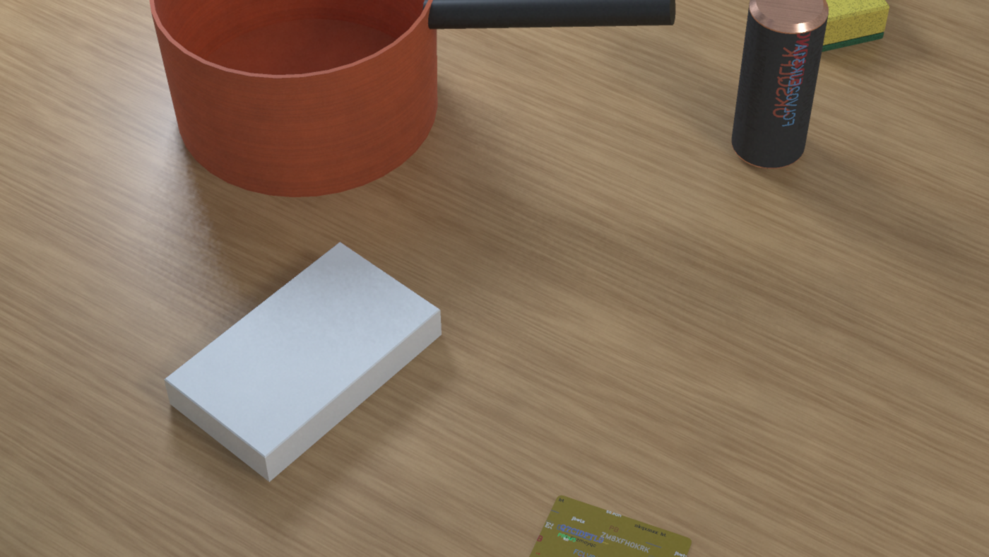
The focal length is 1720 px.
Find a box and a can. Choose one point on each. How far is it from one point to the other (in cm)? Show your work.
Box: at (303, 360), depth ≈ 108.5 cm
Can: at (778, 80), depth ≈ 116.5 cm
Difference in the image plane ≈ 36.4 cm
Depth difference = 116.5 - 108.5 = 8.0 cm
Distance = sqrt(difference in the image plane^2 + depth difference^2) = sqrt(36.4^2 + 8.0^2) = 37.3 cm
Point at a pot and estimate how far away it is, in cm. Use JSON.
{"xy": [340, 104], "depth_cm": 115.8}
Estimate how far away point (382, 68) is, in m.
1.156
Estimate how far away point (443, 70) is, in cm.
130.7
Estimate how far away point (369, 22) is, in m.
1.331
